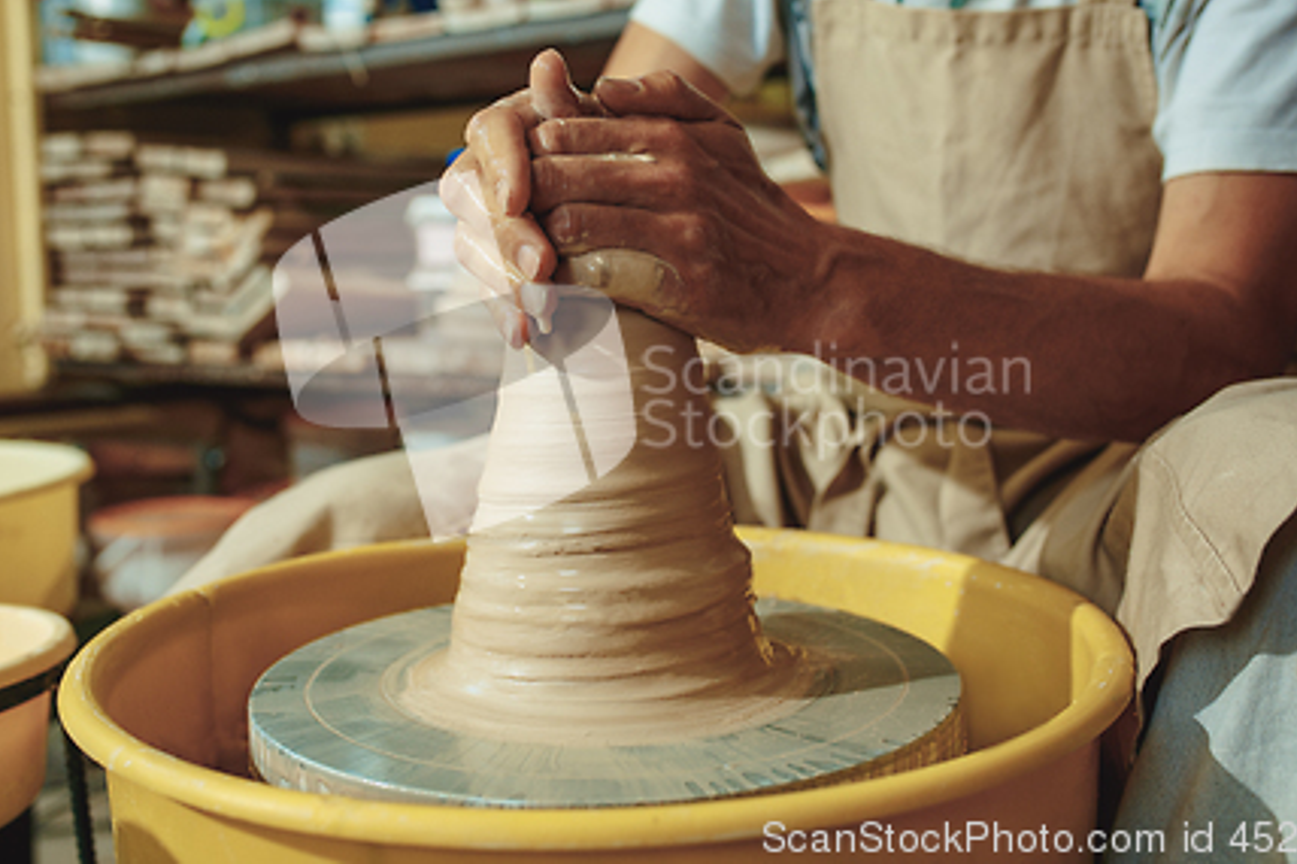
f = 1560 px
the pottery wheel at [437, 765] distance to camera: 68.6 centimeters
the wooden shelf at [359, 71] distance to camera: 169.1 centimeters
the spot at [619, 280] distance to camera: 75.5 centimeters
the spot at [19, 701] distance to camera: 77.0 centimeters
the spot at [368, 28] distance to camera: 163.9 centimeters
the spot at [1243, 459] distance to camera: 71.6 centimeters
